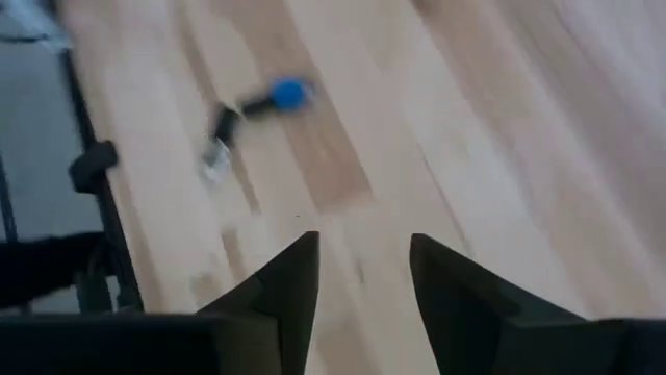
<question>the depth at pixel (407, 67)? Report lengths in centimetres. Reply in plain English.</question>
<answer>Estimated at 25.3 cm.</answer>
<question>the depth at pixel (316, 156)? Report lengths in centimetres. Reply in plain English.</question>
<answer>Estimated at 26.8 cm.</answer>
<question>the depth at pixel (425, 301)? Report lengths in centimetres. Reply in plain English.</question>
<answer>Estimated at 9.1 cm.</answer>
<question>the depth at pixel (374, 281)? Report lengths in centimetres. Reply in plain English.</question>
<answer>Estimated at 24.5 cm.</answer>
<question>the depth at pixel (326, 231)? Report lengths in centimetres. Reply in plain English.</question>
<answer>Estimated at 26.0 cm.</answer>
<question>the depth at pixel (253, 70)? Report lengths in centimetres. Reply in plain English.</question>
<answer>Estimated at 29.4 cm.</answer>
